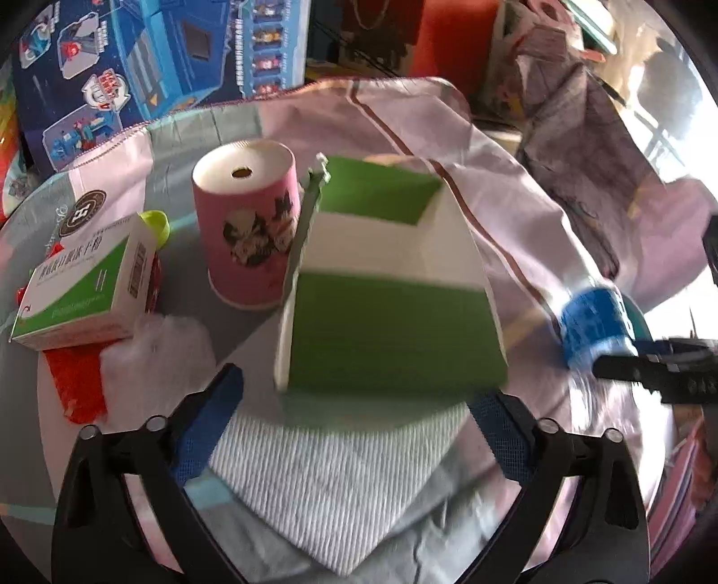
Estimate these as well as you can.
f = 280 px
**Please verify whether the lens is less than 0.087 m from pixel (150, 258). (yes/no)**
No.

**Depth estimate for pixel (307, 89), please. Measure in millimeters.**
304 mm.

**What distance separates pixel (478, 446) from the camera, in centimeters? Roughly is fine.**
14 cm.

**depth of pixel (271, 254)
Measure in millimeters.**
142 mm.

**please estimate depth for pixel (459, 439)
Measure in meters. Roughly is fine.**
0.14 m.

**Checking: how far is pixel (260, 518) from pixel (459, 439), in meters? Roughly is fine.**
0.12 m.

